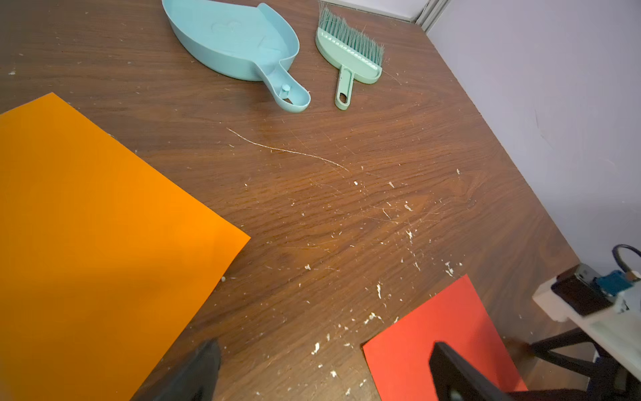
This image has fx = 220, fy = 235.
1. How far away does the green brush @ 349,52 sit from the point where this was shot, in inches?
14.2 inches.
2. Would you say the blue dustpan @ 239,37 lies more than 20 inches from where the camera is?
No.
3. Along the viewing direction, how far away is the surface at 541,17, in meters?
0.436 meters.
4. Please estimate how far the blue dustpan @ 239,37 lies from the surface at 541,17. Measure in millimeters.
570 millimeters.
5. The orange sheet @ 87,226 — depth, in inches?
6.1 inches.
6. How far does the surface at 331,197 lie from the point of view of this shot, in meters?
0.253 meters.
